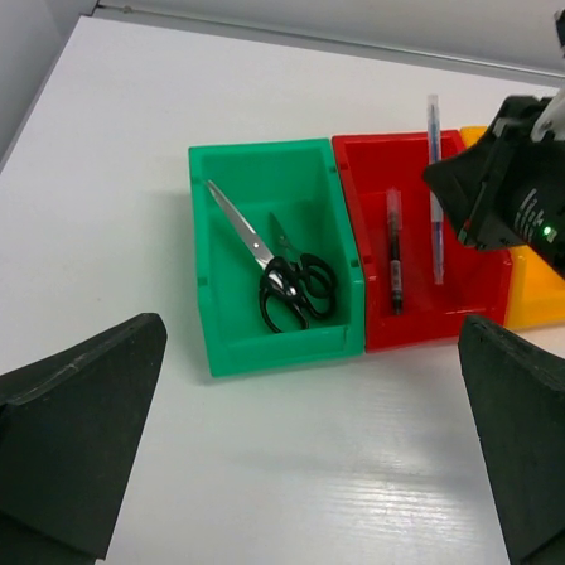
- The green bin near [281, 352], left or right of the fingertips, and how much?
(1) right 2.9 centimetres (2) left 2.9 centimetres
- 2
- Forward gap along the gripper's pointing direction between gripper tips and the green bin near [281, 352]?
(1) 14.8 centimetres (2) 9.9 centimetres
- 2
